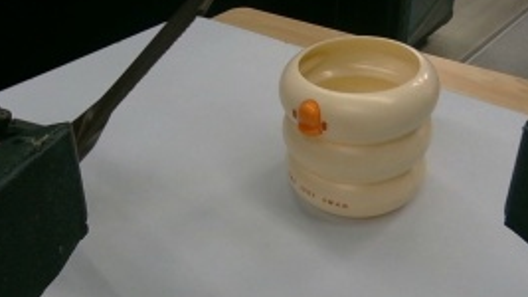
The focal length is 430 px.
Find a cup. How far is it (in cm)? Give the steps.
Location: (358, 80)
Edges: (358, 36), (358, 216)
Span in pixels = 216 − 36 = 180 px
True span ≈ 12.7 cm
Distance from the camera = focal length × true span ÷ span in pixels = 430 × 12.7 ÷ 180 = 30.3 cm
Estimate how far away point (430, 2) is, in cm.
182.2
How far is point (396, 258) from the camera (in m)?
0.275
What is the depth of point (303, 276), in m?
0.271
